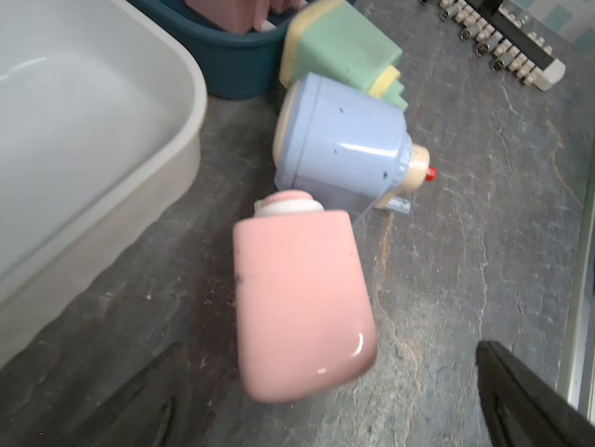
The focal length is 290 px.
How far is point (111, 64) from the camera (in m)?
0.205
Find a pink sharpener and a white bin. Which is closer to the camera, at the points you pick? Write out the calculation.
Pink sharpener: at (303, 306), depth ≈ 10.9 cm
White bin: at (58, 95), depth ≈ 19.5 cm
Compare the depths: 10.9 < 19.5
Closer: pink sharpener
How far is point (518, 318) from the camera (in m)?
0.221
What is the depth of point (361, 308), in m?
0.116
